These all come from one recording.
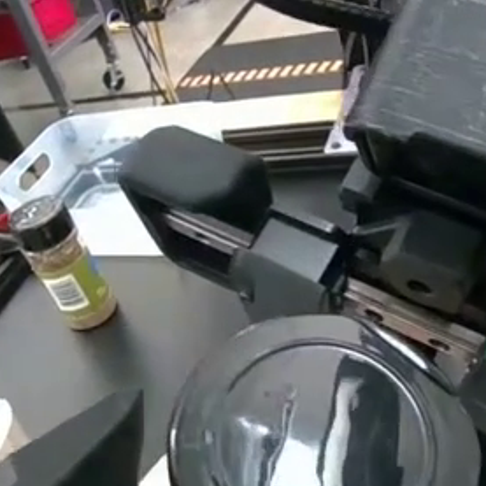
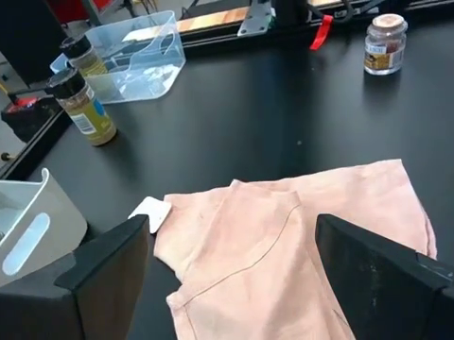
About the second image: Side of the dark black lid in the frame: left.
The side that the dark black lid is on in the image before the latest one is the right.
